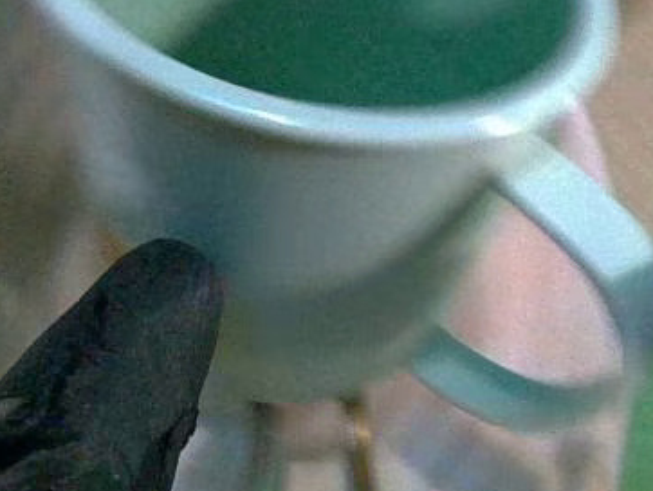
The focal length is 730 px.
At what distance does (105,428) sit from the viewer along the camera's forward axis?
69 mm

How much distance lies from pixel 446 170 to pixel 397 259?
0.018 meters

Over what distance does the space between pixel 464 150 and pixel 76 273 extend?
93 millimetres

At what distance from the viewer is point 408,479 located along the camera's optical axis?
151mm

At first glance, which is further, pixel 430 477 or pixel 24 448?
pixel 430 477

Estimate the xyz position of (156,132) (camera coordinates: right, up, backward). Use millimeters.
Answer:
(-20, 13, -86)

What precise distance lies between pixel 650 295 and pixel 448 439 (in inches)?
3.18

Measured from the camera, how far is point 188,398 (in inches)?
3.56

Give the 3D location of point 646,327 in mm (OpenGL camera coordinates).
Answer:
(40, -10, -87)

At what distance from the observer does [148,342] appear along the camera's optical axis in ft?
0.263

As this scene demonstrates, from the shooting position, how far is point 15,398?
67 mm

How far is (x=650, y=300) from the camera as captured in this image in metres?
0.086

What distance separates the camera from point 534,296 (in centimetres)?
17.7

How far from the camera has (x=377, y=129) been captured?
7.8 centimetres

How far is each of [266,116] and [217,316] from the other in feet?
0.119

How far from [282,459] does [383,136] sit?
79 millimetres

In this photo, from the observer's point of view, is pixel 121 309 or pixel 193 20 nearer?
pixel 121 309

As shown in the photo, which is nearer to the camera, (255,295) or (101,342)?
(101,342)

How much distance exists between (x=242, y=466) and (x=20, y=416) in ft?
0.239

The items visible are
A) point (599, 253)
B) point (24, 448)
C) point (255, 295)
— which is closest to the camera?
point (24, 448)

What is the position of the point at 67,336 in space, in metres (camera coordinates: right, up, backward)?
(-0.025, -0.009, -0.075)

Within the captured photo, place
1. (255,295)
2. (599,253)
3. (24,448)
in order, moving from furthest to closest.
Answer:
(255,295) → (599,253) → (24,448)

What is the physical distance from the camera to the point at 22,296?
0.423 feet
